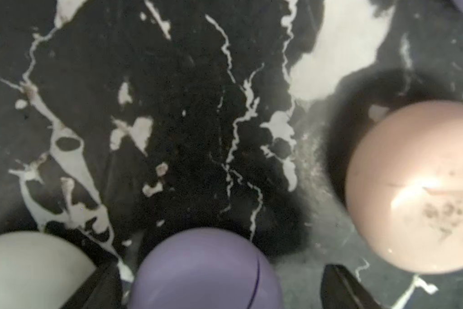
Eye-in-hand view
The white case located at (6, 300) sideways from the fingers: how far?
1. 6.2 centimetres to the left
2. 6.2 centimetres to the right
1
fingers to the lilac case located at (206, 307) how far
0.9 centimetres
